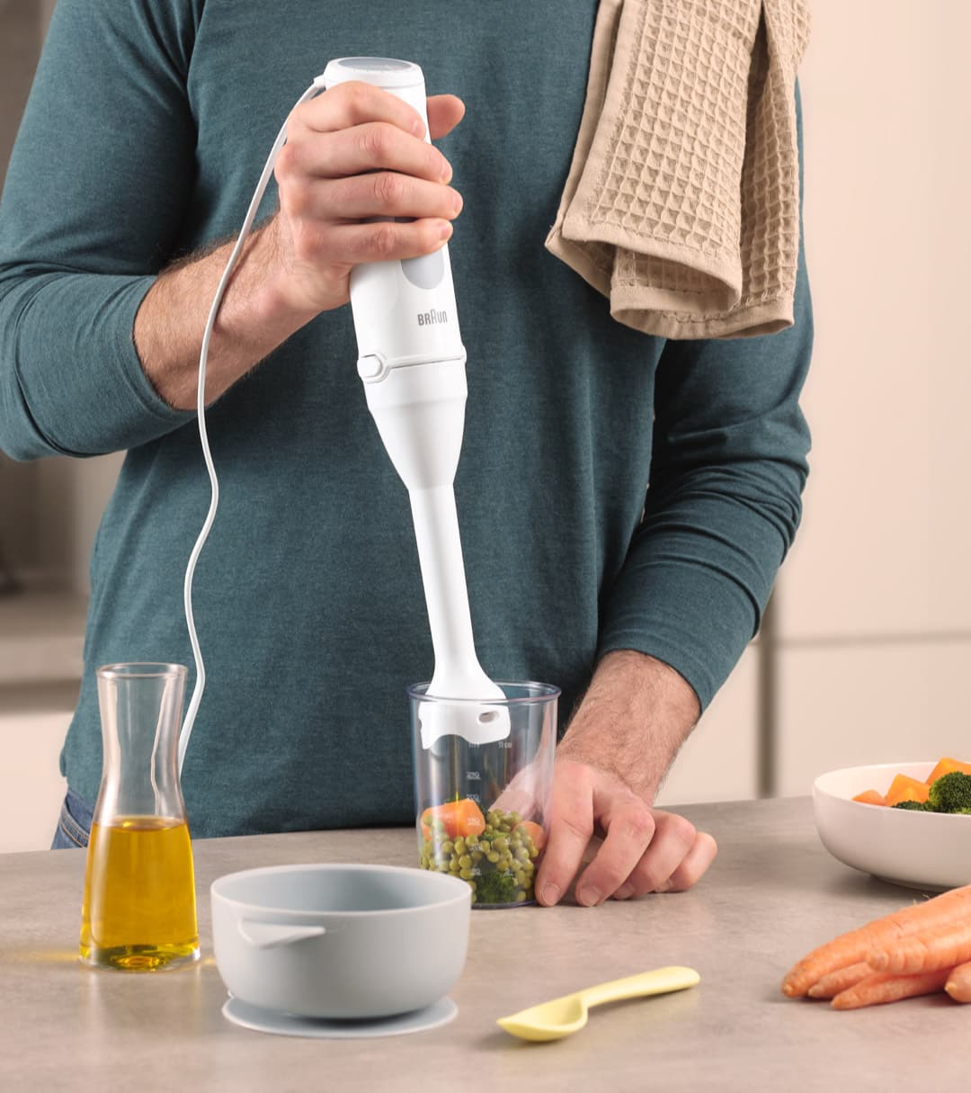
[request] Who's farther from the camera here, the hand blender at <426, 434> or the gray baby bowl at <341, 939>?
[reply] hand blender
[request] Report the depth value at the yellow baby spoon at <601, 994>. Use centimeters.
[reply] 113.6
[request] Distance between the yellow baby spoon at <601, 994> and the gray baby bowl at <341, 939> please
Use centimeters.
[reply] 13.9
